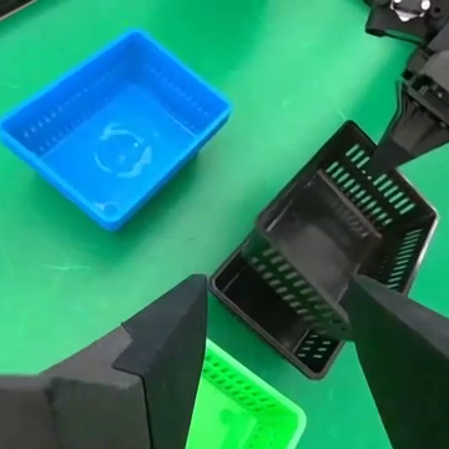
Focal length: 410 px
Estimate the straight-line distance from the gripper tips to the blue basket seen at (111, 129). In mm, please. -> 314 mm
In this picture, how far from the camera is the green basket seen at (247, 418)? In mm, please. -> 315 mm
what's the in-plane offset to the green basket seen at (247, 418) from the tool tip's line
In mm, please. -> Left by 6 mm; down by 192 mm
